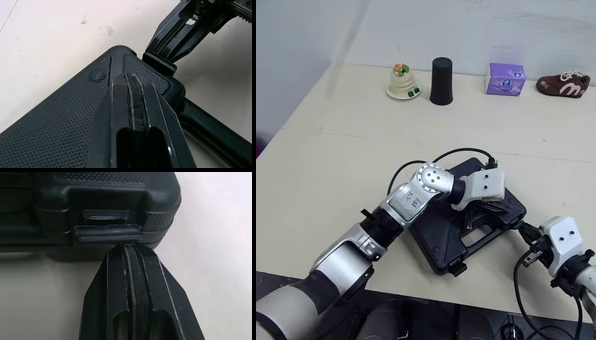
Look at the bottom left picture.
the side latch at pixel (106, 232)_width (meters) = 0.014
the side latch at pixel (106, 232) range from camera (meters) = 0.077
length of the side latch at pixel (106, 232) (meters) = 0.028
